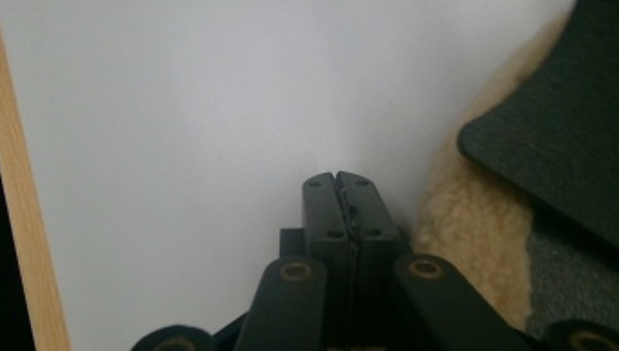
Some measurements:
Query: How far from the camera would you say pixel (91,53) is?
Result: 140 mm
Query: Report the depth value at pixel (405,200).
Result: 110 mm
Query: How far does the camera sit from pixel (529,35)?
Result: 134 mm
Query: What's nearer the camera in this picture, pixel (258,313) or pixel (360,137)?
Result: pixel (258,313)
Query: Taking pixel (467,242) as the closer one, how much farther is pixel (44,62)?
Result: 50 mm
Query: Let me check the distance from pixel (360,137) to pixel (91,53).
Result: 101 mm
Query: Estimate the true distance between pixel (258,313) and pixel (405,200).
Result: 62 mm
